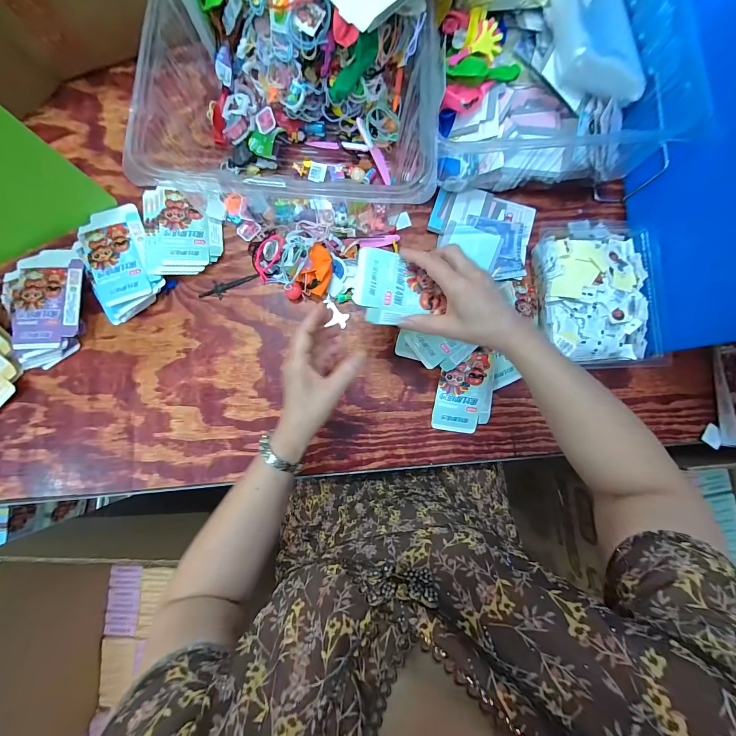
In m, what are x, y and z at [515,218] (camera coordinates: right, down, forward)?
(0.235, -0.238, 0.536)

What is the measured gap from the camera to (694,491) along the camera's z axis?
0.278 meters

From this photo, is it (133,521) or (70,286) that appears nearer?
(70,286)

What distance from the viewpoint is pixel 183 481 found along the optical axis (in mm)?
489

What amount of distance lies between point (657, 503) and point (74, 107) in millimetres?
924

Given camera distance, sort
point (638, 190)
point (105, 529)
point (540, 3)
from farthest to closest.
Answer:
1. point (105, 529)
2. point (638, 190)
3. point (540, 3)

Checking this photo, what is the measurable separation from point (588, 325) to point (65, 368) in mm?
771

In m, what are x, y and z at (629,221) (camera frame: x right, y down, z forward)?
(0.417, -0.233, 0.537)

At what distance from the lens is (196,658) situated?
9.83 inches

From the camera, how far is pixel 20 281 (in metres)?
0.483

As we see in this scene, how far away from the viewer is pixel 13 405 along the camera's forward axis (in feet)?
1.605

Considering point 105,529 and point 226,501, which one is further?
point 105,529

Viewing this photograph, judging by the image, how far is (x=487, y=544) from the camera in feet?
0.905

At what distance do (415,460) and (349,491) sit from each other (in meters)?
0.118

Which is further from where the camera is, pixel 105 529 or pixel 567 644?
pixel 105 529

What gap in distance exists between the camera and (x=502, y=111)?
0.474m

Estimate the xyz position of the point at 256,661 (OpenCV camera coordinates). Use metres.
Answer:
(-0.073, 0.192, 0.220)

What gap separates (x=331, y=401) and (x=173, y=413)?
0.941 ft

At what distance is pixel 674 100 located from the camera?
0.446 meters

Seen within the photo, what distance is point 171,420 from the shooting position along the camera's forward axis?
19.49 inches

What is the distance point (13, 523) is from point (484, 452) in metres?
0.912

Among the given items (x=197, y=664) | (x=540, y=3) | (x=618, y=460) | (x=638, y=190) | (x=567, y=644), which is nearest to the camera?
(x=567, y=644)

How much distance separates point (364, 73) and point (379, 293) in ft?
1.122
